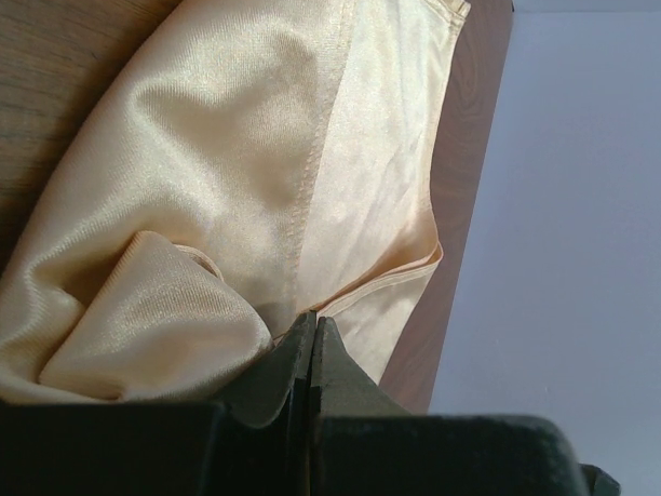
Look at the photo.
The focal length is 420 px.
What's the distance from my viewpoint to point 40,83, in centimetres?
7.2 centimetres
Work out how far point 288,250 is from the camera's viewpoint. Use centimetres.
15.2 centimetres
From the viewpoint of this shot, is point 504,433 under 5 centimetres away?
yes
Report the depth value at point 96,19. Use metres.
0.078 metres
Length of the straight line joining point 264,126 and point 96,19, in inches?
2.0 inches
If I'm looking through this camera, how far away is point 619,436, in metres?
0.618 metres
